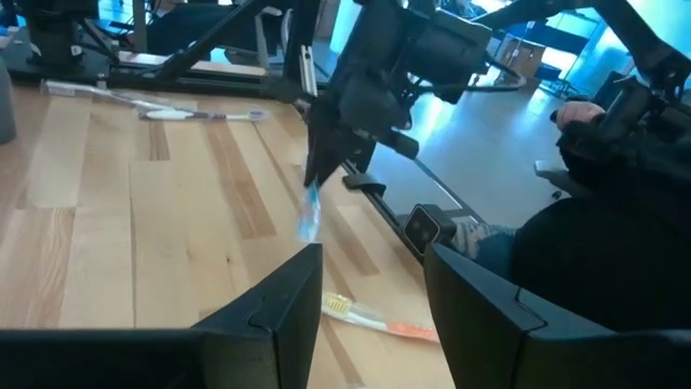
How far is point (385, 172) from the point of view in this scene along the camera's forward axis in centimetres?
241.2

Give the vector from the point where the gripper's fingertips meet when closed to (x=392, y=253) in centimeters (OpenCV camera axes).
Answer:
(4.0, 4.3, 28.2)

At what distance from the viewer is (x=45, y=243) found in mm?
287

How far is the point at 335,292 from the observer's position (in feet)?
1.065

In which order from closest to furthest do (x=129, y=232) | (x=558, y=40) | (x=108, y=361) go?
(x=108, y=361)
(x=129, y=232)
(x=558, y=40)

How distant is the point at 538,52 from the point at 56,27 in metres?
5.660

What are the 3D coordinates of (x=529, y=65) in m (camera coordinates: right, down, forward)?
(2.608, -1.899, 4.975)

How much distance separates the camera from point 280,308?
0.064 metres

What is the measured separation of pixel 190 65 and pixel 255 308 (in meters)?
0.613

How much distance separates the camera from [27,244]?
0.282m

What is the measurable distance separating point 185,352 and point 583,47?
19.661 ft

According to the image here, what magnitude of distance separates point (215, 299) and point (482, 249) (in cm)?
27.4

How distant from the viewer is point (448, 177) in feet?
8.483

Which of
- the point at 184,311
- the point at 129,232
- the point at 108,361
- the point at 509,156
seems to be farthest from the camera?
the point at 509,156

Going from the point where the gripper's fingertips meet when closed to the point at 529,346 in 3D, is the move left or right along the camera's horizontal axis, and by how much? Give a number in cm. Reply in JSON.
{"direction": "right", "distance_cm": 2.0}

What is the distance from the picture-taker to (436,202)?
224.4cm

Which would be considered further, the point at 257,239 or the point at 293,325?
the point at 257,239

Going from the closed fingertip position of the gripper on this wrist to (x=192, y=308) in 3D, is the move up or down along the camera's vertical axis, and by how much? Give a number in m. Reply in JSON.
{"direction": "down", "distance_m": 0.068}

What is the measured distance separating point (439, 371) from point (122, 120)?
492 millimetres

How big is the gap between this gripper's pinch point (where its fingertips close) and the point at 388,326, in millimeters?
218

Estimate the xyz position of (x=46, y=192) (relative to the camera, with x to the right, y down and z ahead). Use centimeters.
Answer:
(-28.8, -0.5, 33.1)

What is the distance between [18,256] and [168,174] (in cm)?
15.9

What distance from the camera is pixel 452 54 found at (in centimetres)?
33.3

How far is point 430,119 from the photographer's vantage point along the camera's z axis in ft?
11.882

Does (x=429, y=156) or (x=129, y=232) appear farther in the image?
(x=429, y=156)

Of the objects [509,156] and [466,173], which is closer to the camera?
[466,173]

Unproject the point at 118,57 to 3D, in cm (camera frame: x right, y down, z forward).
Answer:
(-37.5, -22.8, 56.4)
